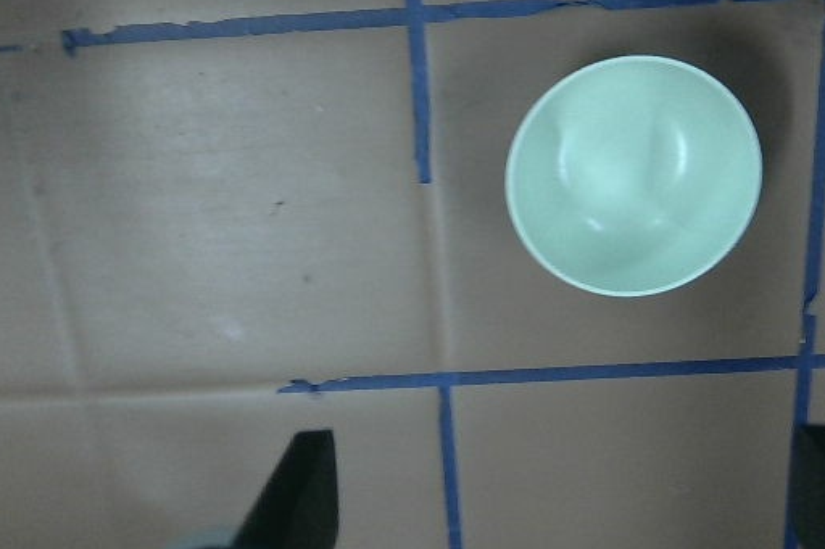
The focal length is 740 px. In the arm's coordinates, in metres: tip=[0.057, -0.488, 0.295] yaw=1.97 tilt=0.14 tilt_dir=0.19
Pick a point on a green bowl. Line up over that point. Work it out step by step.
Green bowl: at (635, 168)
Going straight down, the gripper lands at: (540, 163)
Offset right in the image ≈ 0.058 m
Offset up in the image ≈ -0.007 m
Image right, in the arm's axes = (cos(yaw), sin(yaw)) = (cos(1.97), sin(1.97)) = (-0.389, 0.921)
Image up, in the arm's axes = (-sin(yaw), cos(yaw)) = (-0.921, -0.389)
Move = offset right × image right + offset up × image up = 0.058 × (-0.389, 0.921) + (-0.007) × (-0.921, -0.389) = (-0.016, 0.056) m
Target = tip + move = (0.057, -0.488) + (-0.016, 0.056) = (0.041, -0.432) m
Distance to move = √((-0.016)² + 0.056²) = 0.058 m
Lined up already (within 0.02 m)? 0.058 ≥ 0.02, so no
